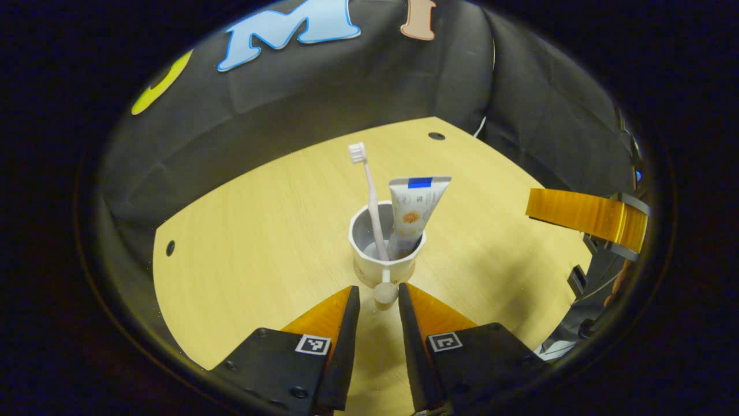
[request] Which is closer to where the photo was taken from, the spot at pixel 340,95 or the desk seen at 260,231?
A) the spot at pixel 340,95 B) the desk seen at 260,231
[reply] B) the desk seen at 260,231
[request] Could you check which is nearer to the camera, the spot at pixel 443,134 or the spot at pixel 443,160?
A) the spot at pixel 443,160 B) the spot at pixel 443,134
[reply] A) the spot at pixel 443,160
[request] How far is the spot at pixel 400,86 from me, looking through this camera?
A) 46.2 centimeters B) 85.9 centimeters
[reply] A) 46.2 centimeters
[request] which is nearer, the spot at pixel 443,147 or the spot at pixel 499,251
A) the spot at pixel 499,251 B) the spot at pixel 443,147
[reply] A) the spot at pixel 499,251
